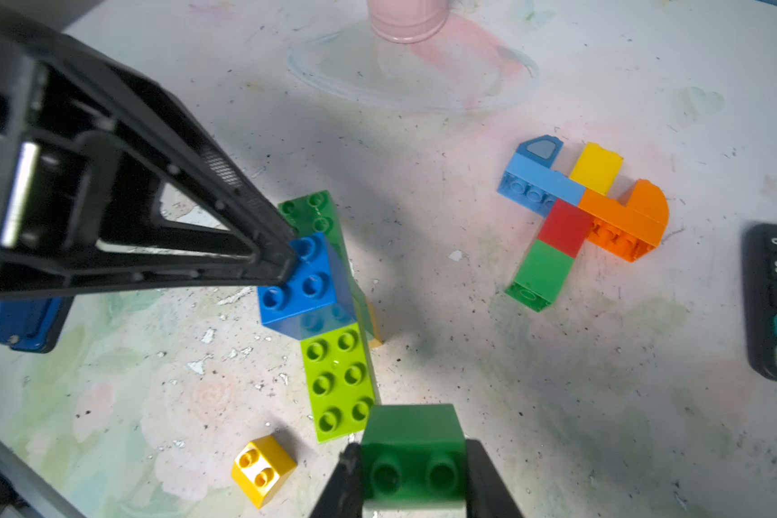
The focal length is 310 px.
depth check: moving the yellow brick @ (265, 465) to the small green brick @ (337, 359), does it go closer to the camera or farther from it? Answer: closer
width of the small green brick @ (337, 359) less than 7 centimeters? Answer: yes
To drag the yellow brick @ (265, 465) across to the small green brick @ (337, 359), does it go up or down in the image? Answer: up
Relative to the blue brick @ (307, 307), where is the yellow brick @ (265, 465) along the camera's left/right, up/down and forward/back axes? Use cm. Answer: left: 5.7, then down: 10.8, then forward: 8.6
